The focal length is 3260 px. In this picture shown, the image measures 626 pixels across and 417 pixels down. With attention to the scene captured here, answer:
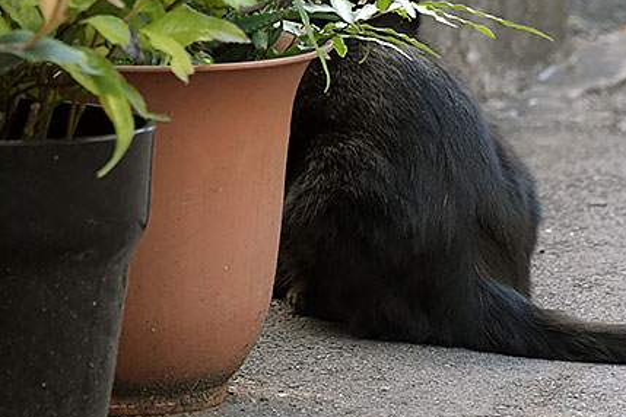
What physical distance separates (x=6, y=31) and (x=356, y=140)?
6.71 feet

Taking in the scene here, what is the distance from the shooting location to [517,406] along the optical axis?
560cm

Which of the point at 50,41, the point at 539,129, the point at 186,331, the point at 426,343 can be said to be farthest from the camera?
the point at 539,129

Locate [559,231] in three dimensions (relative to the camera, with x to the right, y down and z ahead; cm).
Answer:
(61, 6, 802)

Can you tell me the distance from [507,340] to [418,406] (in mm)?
595

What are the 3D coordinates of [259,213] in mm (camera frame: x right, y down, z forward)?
(-88, 8, 5356)

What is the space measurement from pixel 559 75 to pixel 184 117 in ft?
22.0

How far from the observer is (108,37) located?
13.2 feet

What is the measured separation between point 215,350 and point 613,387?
0.87m

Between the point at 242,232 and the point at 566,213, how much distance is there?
124 inches

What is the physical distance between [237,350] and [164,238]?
12.5 inches

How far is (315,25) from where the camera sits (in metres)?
5.47

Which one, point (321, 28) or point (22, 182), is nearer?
point (22, 182)

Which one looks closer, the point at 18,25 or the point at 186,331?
the point at 18,25

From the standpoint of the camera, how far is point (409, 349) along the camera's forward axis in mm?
6206

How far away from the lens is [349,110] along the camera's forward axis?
628 cm

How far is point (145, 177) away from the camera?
4.51 m

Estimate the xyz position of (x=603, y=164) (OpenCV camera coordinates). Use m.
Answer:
(0.83, -0.13, 9.30)

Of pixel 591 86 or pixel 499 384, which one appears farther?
pixel 591 86

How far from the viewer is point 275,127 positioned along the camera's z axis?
210 inches

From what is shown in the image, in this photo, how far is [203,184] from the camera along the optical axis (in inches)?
203

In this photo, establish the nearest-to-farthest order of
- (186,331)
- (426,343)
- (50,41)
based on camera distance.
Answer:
(50,41) → (186,331) → (426,343)

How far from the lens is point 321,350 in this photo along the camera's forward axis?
6.16 meters
